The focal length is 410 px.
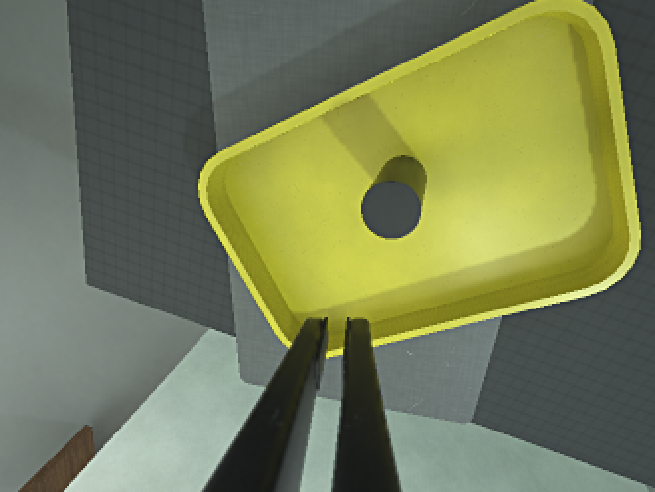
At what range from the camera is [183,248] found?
0.408 m

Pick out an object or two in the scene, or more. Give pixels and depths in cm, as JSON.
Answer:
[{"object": "cylinder", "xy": [395, 199], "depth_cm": 24.9}, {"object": "tray", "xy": [489, 171], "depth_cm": 30.6}]

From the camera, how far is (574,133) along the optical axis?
282mm

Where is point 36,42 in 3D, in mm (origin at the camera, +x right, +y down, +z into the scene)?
(-718, -492, 1175)

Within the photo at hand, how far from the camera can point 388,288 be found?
0.363 meters

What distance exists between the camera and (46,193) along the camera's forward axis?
1.354 metres

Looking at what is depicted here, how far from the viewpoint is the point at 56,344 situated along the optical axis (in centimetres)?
162.4

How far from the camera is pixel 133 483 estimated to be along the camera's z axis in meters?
0.577

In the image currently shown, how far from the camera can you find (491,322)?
352mm

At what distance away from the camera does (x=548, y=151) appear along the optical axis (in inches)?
11.44

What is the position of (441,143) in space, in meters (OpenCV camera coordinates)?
(0.086, -0.072, 0.308)
